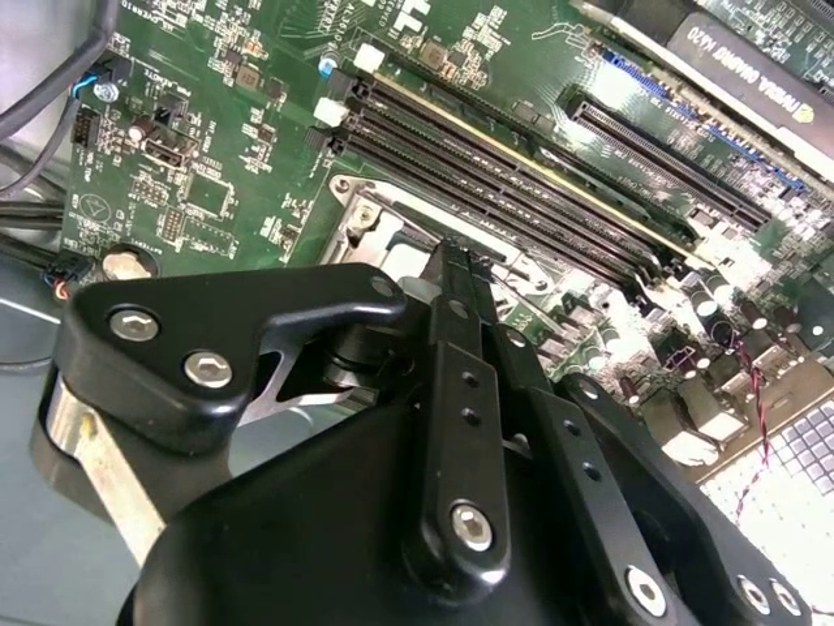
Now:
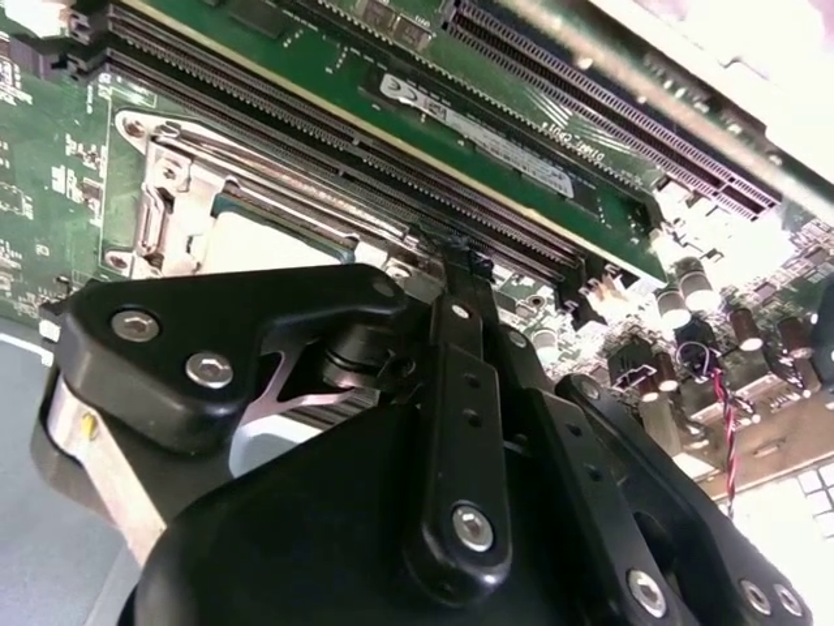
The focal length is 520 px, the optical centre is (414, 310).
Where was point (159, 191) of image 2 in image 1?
[347, 231]
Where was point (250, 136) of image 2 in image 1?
[430, 189]
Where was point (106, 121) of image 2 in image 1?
[320, 183]
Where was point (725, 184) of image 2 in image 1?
[736, 209]
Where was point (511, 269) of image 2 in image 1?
[593, 277]
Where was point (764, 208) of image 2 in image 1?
[761, 223]
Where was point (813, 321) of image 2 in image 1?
[796, 308]
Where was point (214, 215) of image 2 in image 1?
[388, 248]
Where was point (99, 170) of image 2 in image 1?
[302, 218]
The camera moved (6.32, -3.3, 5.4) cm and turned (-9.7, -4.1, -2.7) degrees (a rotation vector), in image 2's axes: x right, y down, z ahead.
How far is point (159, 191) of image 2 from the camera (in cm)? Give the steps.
Same point in image 1: (347, 231)
Lens distortion: small
Corrected for the turn = (347, 231) rotated by (9.7, 4.1, 2.7) degrees = (389, 136)
Disparity in x = 389 - 159 = 230 px
Pixels from centre = 389 - 414 = -25 px
Depth = (focal length × move right - pixels from centre × move ahead) / disparity = (520 × 6.32 - (-25) × 5.4) / 230 = (3286.4 - (-135)) / 230 = 3421.4 / 230 = 14.9 cm
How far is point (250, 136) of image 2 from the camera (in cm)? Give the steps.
Same point in image 1: (430, 189)
Lens distortion: small
Corrected for the turn = (430, 189) rotated by (9.7, 4.1, 2.7) degrees = (478, 92)
Disparity in x = 478 - 250 = 228 px
Pixels from centre = 478 - 414 = 64 px
Depth = (focal length × move right - pixels from centre × move ahead) / disparity = (520 × 6.32 - 64 × 5.4) / 228 = (3286.4 - 345.6) / 228 = 2940.8 / 228 = 12.9 cm
